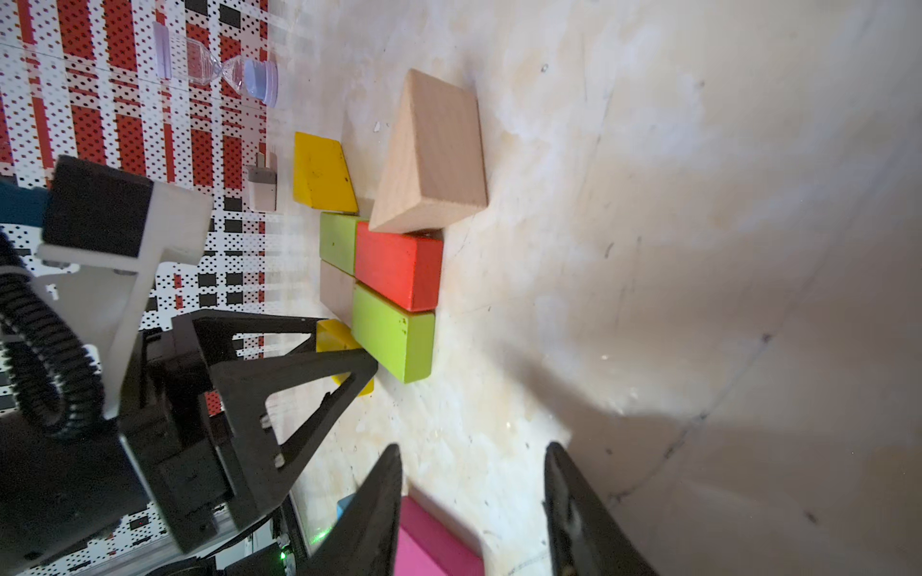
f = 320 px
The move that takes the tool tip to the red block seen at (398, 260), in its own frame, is 29 mm left, 33 mm up and 68 mm forward.
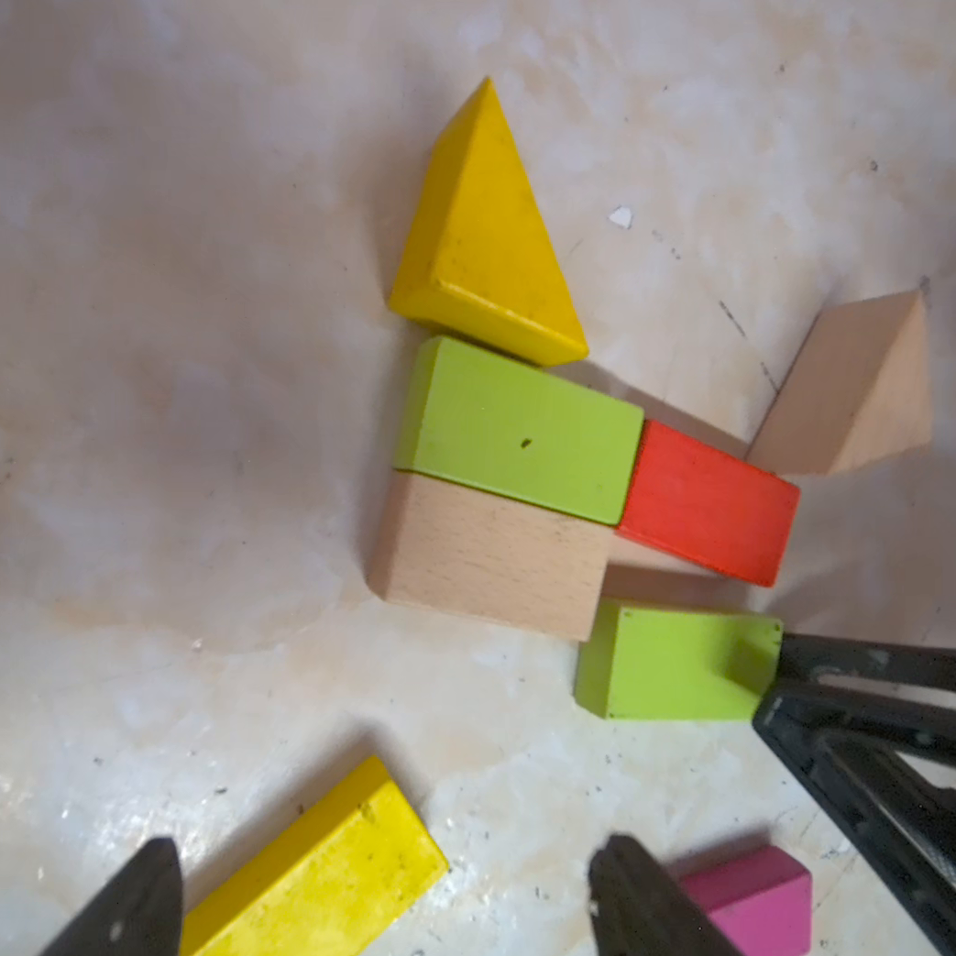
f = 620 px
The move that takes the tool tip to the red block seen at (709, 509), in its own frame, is 89 mm right, 14 mm up and 92 mm forward.
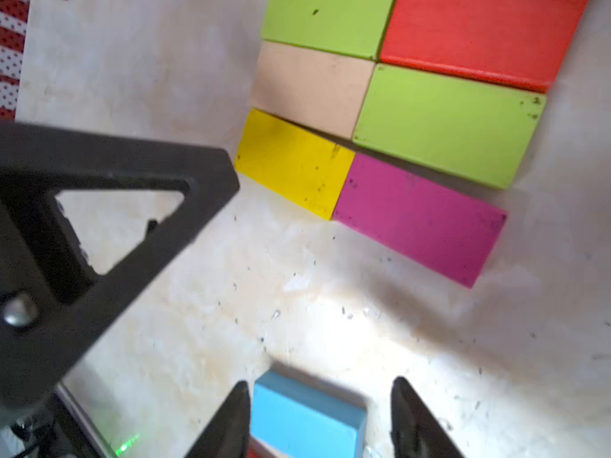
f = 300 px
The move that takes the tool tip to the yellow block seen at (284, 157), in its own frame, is 15 mm left, 54 mm up and 76 mm forward.
